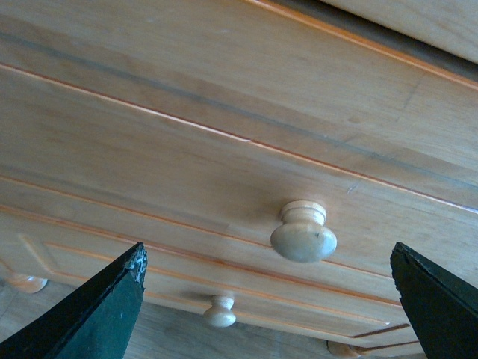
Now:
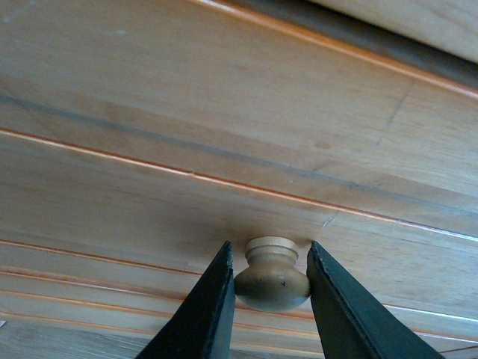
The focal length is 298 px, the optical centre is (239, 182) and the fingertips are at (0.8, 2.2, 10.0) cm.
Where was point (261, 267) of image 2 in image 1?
[298, 222]
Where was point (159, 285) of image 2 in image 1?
[197, 247]
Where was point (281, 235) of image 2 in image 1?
[312, 199]
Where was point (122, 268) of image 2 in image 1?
[169, 228]
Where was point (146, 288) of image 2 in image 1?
[185, 249]
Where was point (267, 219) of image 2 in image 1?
[302, 184]
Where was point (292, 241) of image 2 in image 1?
[320, 205]
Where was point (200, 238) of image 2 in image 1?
[244, 201]
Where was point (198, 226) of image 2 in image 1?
[245, 189]
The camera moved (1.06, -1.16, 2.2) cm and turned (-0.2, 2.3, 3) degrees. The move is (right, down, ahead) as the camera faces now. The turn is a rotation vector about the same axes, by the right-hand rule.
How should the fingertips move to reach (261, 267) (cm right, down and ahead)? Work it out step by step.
In image 1: (298, 222)
Lens distortion: small
Without the rotation = (298, 222) rotated by (0.2, -2.3, -3) degrees = (288, 218)
Parallax in y = 218 - 267 = -49 px
Pixels from centre = 218 - 182 = 36 px
Depth = (focal length · move down - pixels from centre · move ahead) / parallax = (298 · (-1.16) - 36 · 2.2) / (-49) = (-345.68 - 79.2) / (-49) = -424.88 / (-49) = 8.7 cm
Right of the camera = (x - centre x) · depth / focal length = (261 - 239) · 8.7 / 298 = 0.6 cm
Down from the camera = (y - centre y) · depth / focal length = (267 - 182) · 8.7 / 298 = 2.5 cm
From the fingertips = (right, down, depth) - fingertips = (0.6, 2.5, 8.7) - (0.8, 2.2, 10.0) = (-0.2, 0.3, -1.3) cm
Would closing now pinch that exact spot? yes
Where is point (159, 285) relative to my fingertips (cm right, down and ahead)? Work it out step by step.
In image 1: (197, 247)
Lens distortion: small
Without the rotation = (197, 247) rotated by (0.2, -2.3, -3) degrees = (188, 249)
Parallax in y = 249 - 285 = -36 px
Pixels from centre = 249 - 182 = 67 px
Depth = (focal length · move down - pixels from centre · move ahead) / parallax = (298 · (-1.16) - 67 · 2.2) / (-36) = (-345.68 - 147.4) / (-36) = -493.08 / (-36) = 13.7 cm
Right of the camera = (x - centre x) · depth / focal length = (159 - 239) · 13.7 / 298 = -3.7 cm
Down from the camera = (y - centre y) · depth / focal length = (285 - 182) · 13.7 / 298 = 4.7 cm
From the fingertips = (right, down, depth) - fingertips = (-3.7, 4.7, 13.7) - (0.8, 2.2, 10.0) = (-4.5, 2.5, 3.7) cm
Would closing now pinch that exact spot? no
